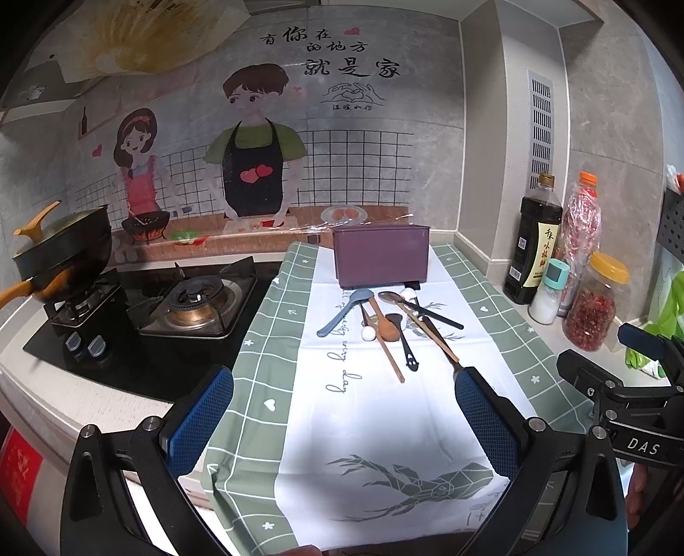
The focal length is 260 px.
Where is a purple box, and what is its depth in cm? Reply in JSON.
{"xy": [374, 255], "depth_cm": 47.8}
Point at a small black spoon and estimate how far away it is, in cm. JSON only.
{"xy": [393, 317], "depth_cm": 42.7}
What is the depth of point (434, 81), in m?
0.471
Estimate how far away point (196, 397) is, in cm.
7.9
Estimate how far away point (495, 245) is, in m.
0.493
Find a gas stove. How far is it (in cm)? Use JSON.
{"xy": [143, 332], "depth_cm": 36.9}
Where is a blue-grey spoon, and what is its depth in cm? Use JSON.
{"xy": [364, 294], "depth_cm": 47.6}
